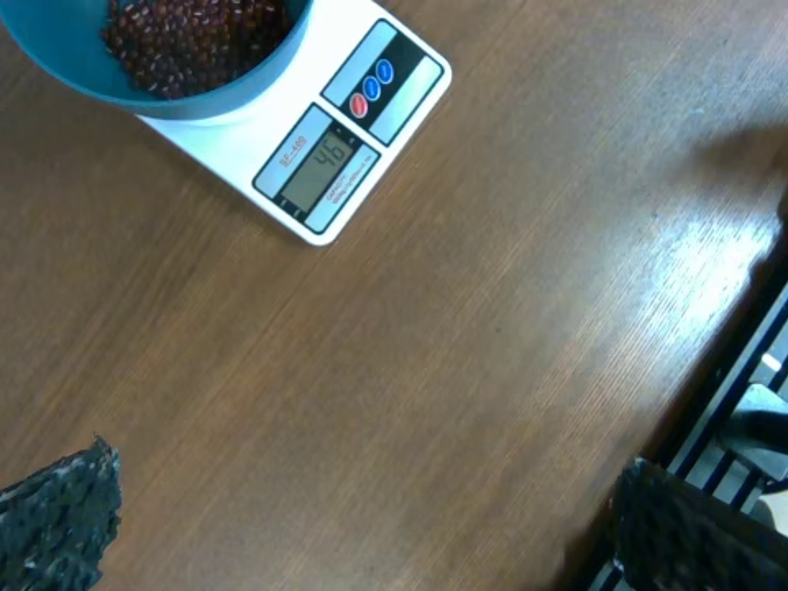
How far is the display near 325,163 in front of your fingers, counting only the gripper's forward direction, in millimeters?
approx. 276 millimeters
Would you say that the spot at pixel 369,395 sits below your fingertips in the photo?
no
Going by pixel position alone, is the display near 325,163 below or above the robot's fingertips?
above
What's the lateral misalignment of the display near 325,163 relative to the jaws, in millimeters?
32 millimeters to the left
